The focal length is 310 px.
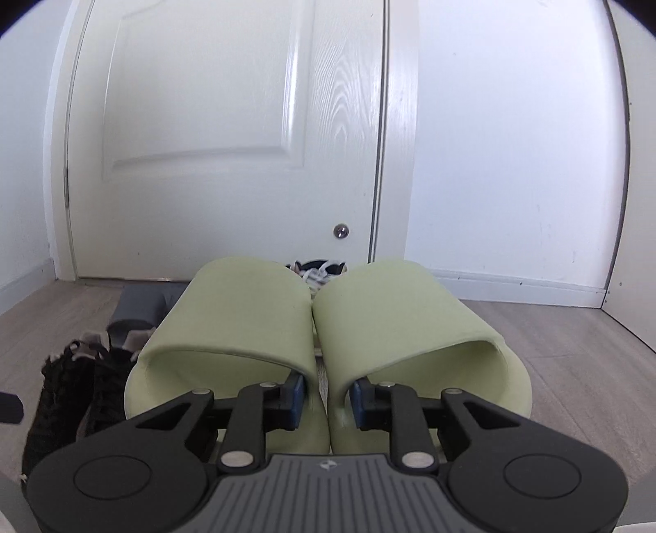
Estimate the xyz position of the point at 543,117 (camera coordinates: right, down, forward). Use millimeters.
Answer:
(532, -444, 520)

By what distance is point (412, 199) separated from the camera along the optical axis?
0.617 metres

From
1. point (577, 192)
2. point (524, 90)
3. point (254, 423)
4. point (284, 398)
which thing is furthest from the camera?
point (577, 192)

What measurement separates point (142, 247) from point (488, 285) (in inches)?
33.69

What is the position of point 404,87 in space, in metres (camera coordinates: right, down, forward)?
(0.157, -0.429, 0.509)

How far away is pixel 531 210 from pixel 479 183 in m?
0.173

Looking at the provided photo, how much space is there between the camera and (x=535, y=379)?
41.0 centimetres

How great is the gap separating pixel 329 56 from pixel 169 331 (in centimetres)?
63.1

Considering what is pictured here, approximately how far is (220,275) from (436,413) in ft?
0.387

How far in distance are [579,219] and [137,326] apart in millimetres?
1054

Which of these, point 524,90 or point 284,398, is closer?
point 284,398

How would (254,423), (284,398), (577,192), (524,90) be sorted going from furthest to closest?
1. (577,192)
2. (524,90)
3. (284,398)
4. (254,423)

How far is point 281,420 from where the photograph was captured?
0.309ft

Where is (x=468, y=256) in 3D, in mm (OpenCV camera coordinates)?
(330, -98, 669)

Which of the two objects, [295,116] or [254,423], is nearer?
[254,423]

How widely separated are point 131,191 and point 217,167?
233 millimetres

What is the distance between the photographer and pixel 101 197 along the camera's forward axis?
587 millimetres

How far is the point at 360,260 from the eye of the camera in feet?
2.186

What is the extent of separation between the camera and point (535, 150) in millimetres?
559

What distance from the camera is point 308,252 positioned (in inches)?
25.94

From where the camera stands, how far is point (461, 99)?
1.722 ft

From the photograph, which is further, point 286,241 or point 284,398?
point 286,241

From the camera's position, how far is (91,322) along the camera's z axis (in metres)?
0.478
